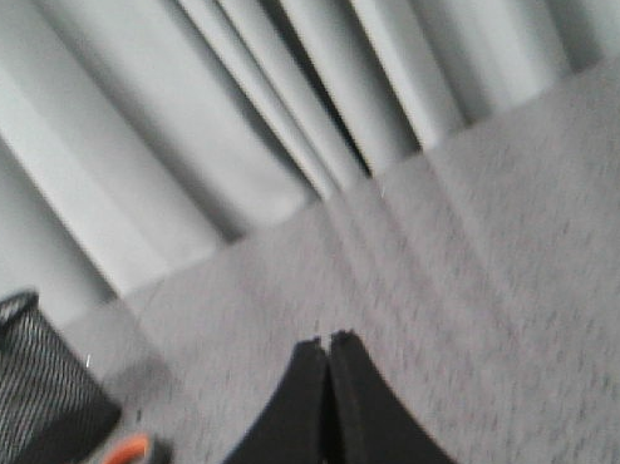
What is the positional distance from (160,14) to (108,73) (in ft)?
0.278

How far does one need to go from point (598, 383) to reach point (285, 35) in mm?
484

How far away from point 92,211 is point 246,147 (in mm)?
170

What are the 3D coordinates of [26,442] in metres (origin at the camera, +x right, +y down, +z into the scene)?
(-0.163, 0.121, 0.366)

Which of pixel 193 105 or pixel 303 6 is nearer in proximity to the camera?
pixel 303 6

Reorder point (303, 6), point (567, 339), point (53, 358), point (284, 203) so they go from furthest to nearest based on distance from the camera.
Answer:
point (284, 203) > point (303, 6) > point (53, 358) > point (567, 339)

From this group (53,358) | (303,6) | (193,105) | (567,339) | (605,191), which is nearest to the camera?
(567,339)

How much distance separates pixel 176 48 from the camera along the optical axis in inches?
23.76

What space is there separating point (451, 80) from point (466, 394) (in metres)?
0.461

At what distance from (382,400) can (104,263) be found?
2.039ft

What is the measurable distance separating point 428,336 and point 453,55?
1.329 feet

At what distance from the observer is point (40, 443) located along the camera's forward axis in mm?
368

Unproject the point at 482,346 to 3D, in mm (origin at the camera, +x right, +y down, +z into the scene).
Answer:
(78, 52, 277)

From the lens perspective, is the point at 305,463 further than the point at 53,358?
No

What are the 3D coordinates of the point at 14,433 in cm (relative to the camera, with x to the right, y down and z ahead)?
(-16.9, 11.5, 36.4)

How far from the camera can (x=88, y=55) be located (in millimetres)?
619

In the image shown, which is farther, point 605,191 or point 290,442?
point 605,191

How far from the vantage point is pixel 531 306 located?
28.6 centimetres

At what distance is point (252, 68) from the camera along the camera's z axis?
1.951ft

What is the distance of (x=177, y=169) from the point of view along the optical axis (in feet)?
2.155

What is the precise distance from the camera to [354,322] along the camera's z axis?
35.6 centimetres

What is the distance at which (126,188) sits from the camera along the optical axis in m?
0.625

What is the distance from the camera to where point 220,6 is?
1.911 ft
